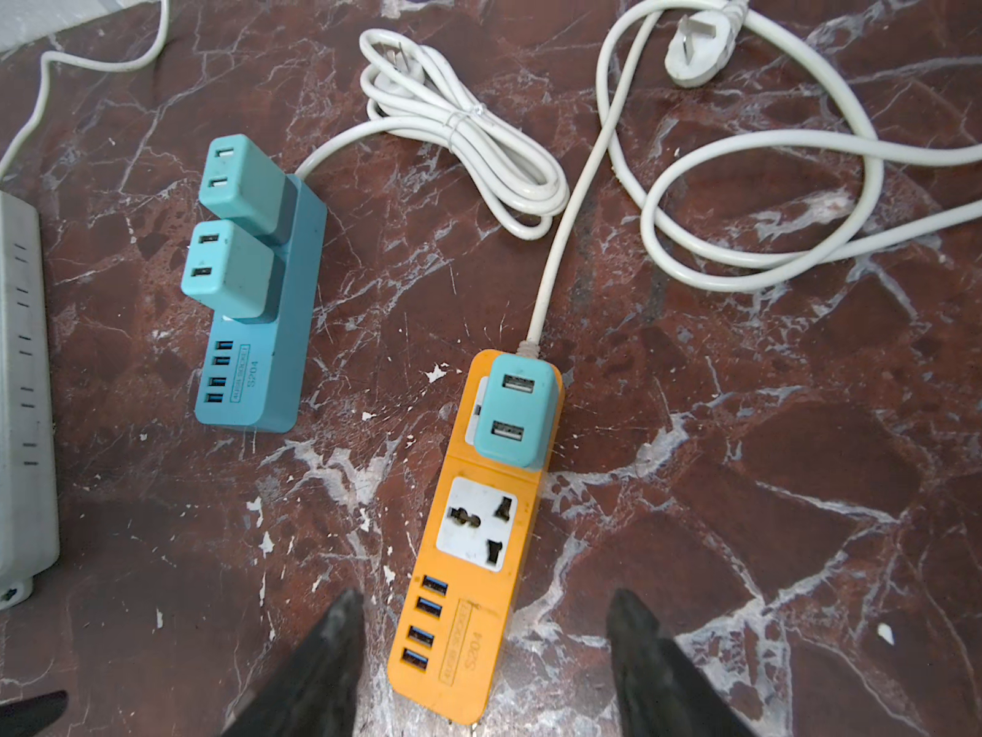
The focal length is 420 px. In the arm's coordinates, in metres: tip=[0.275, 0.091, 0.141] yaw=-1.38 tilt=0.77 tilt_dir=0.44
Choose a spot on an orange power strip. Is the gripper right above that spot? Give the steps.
Orange power strip: at (474, 543)
Where the gripper would land: (541, 547)
Error right in the image ~ -0.029 m
Error up in the image ~ 0.003 m
Image right, in the arm's axes = (cos(yaw), sin(yaw)) = (cos(-1.38), sin(-1.38)) = (0.190, -0.982)
Image up, in the arm's axes = (-sin(yaw), cos(yaw)) = (0.982, 0.190)
Move = error right * image right + error up * image up = -0.029 * (0.190, -0.982) + 0.003 * (0.982, 0.190) = (-0.003, 0.029) m
Target = tip + move = (0.275, 0.091) + (-0.003, 0.029) = (0.272, 0.120) m
Distance to move = sqrt((-0.003)**2 + 0.029**2) = 0.029 m
Lined up (within 0.02 m)? 0.029 >= 0.02, so no
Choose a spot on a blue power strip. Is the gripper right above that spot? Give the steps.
Blue power strip: at (273, 369)
Where the gripper would land: (541, 547)
Error right in the image ~ -0.157 m
Error up in the image ~ 0.091 m
Image right, in the arm's axes = (cos(yaw), sin(yaw)) = (cos(-1.38), sin(-1.38)) = (0.190, -0.982)
Image up, in the arm's axes = (-sin(yaw), cos(yaw)) = (0.982, 0.190)
Move = error right * image right + error up * image up = -0.157 * (0.190, -0.982) + 0.091 * (0.982, 0.190) = (0.060, 0.171) m
Target = tip + move = (0.275, 0.091) + (0.060, 0.171) = (0.335, 0.262) m
Distance to move = sqrt(0.060**2 + 0.171**2) = 0.181 m
Lined up (within 0.02 m)? 0.181 >= 0.02, so no
